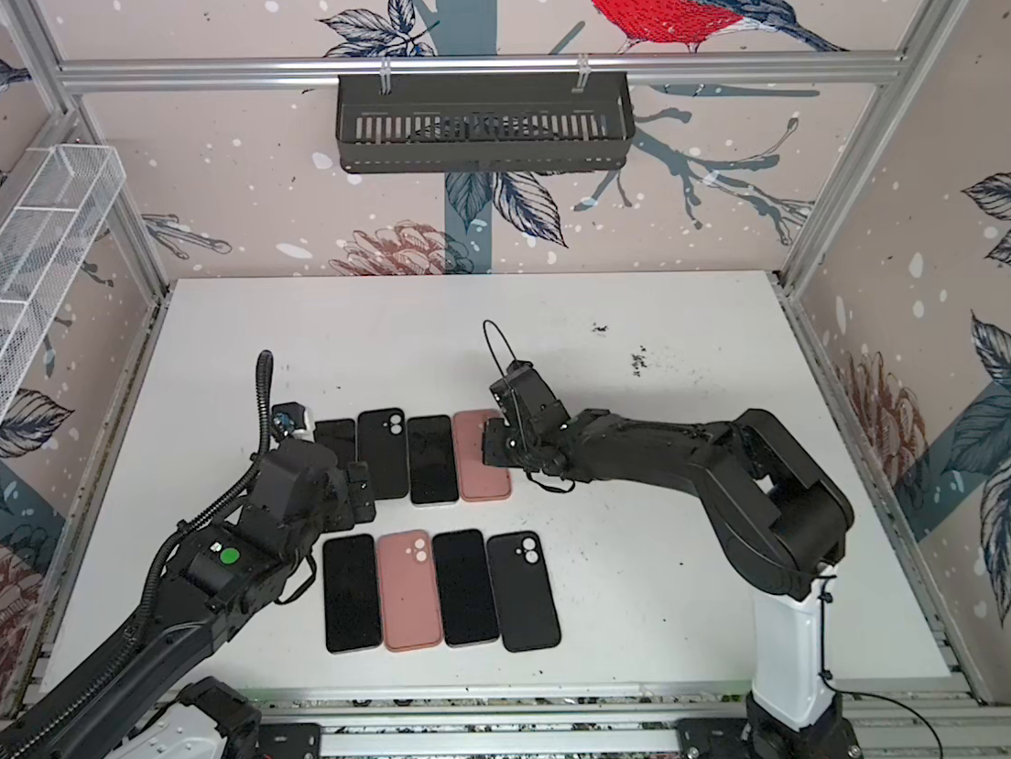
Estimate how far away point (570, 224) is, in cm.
122.3
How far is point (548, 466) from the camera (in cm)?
74.9
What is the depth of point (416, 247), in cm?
125.6
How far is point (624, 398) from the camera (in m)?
1.071
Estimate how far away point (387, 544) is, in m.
0.914
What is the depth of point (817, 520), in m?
0.532
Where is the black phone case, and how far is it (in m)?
(524, 598), 0.863 m
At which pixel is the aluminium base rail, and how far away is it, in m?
(933, 740), 0.672 m
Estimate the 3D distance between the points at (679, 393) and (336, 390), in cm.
56.1
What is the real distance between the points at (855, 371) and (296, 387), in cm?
92.6
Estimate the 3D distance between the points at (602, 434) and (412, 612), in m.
0.357
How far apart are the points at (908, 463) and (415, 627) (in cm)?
75.5
